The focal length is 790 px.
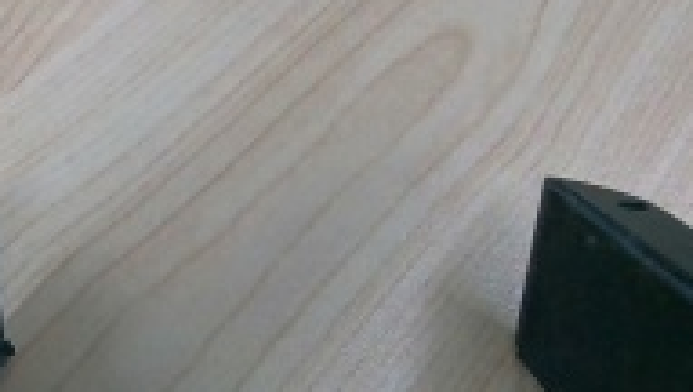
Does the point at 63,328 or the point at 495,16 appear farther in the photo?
the point at 495,16

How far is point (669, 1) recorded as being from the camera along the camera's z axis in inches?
5.72

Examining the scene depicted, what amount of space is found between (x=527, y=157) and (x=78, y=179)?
0.067m

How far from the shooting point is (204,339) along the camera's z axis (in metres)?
0.102

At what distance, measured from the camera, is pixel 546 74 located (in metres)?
0.134

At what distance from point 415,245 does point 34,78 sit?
0.063 m

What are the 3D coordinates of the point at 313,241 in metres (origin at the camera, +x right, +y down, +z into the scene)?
(-0.005, 0.006, 0.112)

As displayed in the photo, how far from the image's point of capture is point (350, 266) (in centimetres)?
11.1

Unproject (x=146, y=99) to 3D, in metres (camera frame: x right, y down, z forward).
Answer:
(-0.031, -0.015, 0.119)

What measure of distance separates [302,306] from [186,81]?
41 mm

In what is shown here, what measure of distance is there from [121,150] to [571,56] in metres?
0.074

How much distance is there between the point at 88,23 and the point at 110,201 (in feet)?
0.109

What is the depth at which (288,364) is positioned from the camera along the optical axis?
0.103 meters

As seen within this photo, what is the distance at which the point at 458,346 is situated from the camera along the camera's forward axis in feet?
0.354

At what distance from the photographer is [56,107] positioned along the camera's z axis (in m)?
0.116

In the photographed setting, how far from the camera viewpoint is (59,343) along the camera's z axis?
0.099 meters

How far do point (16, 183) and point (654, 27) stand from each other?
4.16 inches

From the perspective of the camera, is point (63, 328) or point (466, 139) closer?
point (63, 328)

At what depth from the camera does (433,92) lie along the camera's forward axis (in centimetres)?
12.8

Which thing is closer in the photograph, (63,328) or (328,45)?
(63,328)

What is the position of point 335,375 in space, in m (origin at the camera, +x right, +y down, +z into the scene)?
(-0.002, 0.024, 0.103)
